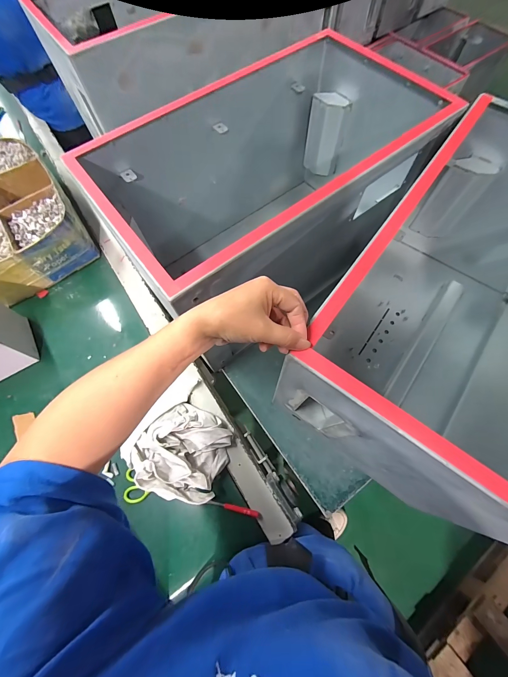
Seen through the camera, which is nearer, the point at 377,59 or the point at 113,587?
the point at 113,587

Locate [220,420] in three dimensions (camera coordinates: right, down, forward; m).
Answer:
(-0.063, 0.155, 0.519)

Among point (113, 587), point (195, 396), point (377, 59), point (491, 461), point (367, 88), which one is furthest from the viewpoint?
point (195, 396)

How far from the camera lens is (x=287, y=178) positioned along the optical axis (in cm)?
74.7

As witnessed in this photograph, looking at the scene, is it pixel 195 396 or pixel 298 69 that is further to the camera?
pixel 195 396

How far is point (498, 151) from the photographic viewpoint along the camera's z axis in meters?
0.470

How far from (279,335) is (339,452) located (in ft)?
1.246

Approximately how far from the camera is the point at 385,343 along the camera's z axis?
1.964ft

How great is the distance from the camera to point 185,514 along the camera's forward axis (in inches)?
18.94

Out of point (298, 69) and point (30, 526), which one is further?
point (298, 69)

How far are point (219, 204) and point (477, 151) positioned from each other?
1.659 feet

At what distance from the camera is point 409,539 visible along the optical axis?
1.092 meters

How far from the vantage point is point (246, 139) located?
566 mm

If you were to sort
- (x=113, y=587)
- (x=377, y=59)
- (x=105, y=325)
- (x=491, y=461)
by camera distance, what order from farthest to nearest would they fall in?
(x=105, y=325) → (x=377, y=59) → (x=491, y=461) → (x=113, y=587)

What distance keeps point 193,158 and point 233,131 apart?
0.095 metres

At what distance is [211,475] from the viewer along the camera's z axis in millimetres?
482

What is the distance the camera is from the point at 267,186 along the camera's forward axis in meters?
0.722

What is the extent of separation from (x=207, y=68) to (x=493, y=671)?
6.148ft

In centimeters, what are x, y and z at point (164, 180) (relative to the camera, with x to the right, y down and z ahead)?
(-17.2, -30.4, 52.8)

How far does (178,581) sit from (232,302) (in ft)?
1.592

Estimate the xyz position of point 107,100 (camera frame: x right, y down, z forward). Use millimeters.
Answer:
(-314, -509, 585)

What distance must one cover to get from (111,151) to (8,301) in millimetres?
461

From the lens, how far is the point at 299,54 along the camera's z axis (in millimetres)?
505
